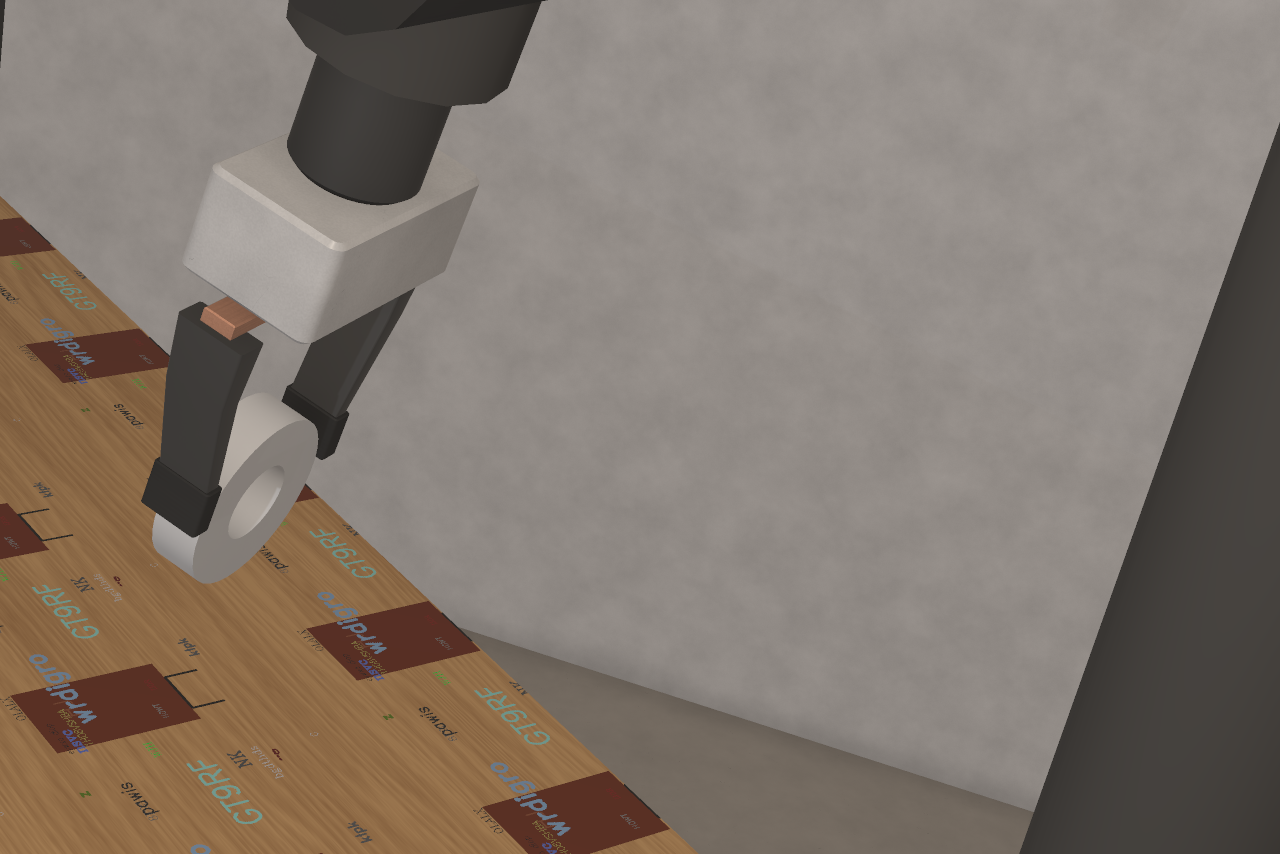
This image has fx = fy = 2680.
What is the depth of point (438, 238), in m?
0.938
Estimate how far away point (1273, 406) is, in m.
0.655
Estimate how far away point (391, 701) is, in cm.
135.3
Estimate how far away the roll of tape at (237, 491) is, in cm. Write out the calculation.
True span ≈ 6.9 cm
Edges: (181, 568), (296, 413)
Span in pixels = sqrt((296 - 181)^2 + (568 - 413)^2) = 193 px
Depth = focal length * true span / span in pixels = 2680 * 6.9 / 193 = 95.8 cm
